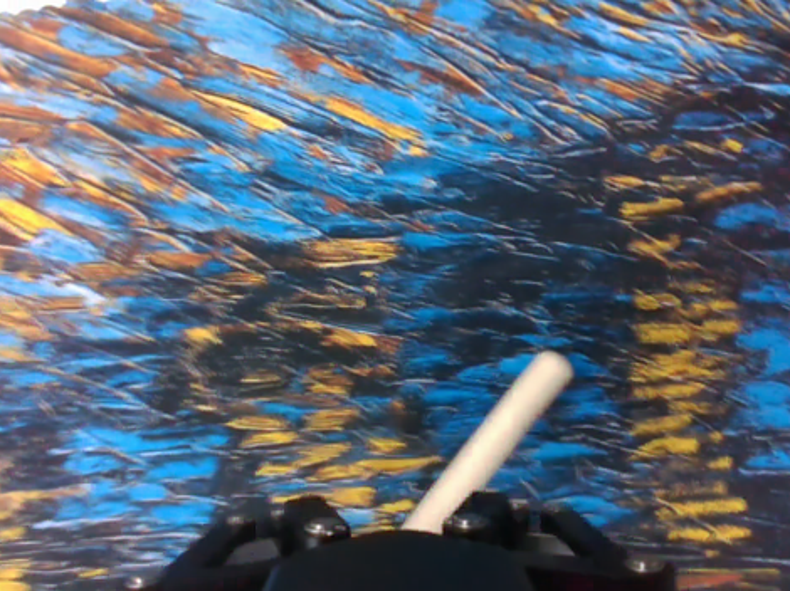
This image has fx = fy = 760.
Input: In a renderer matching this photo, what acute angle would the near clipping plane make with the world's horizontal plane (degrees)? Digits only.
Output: 6
